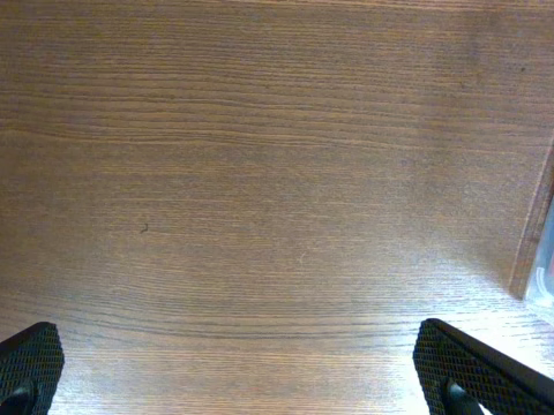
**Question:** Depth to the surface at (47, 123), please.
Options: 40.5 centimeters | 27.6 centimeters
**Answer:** 27.6 centimeters

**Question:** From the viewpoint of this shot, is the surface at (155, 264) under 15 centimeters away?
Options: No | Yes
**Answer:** No

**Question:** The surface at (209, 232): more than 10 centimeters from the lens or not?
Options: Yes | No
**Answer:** Yes

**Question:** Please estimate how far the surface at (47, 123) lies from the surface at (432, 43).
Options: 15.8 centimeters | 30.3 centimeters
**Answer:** 30.3 centimeters

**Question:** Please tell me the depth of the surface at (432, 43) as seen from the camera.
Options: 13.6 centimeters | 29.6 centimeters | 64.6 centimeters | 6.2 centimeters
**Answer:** 29.6 centimeters

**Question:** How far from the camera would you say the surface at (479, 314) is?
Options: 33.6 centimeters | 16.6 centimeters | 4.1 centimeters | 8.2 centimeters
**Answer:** 33.6 centimeters

